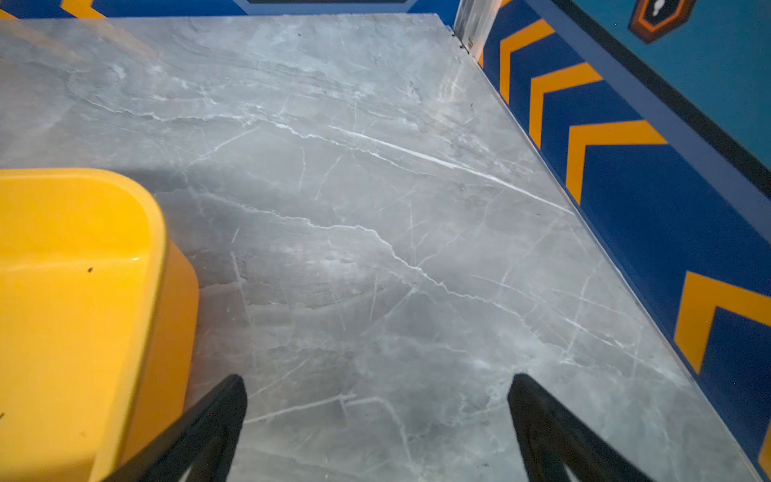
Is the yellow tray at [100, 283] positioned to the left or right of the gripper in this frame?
The lateral correction needed for the yellow tray is to the left.
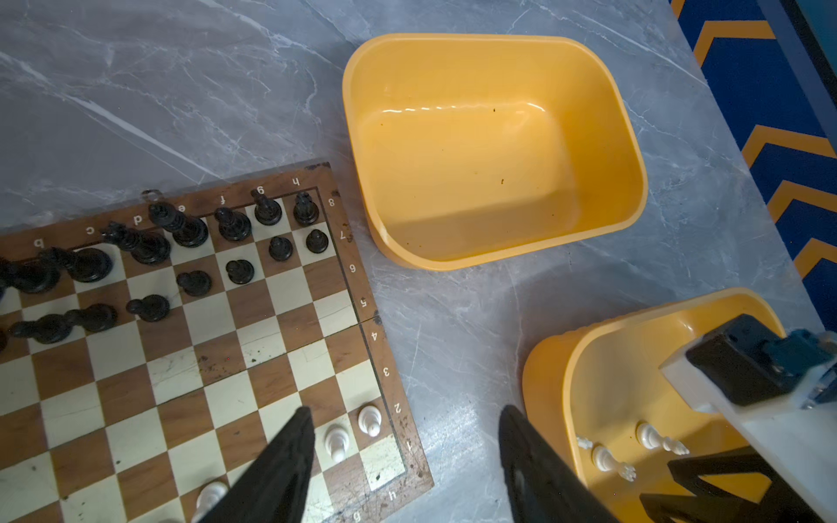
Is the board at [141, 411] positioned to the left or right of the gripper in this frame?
The lateral correction needed for the board is to the left.
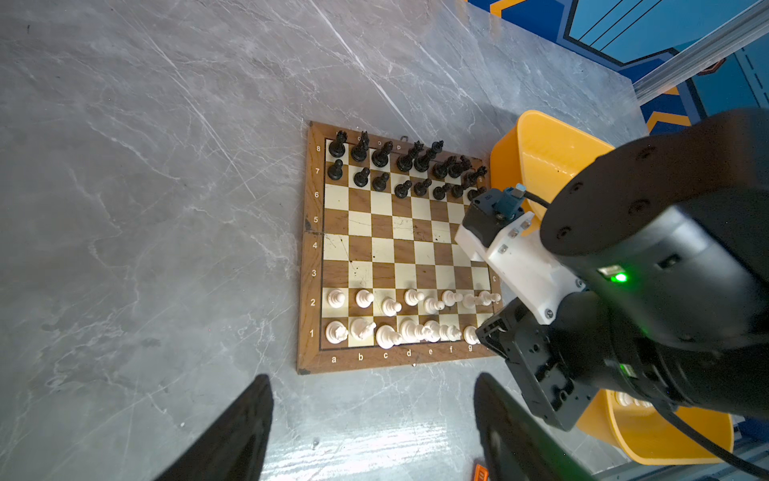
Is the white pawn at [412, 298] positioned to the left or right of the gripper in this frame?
The lateral correction needed for the white pawn at [412, 298] is to the right.
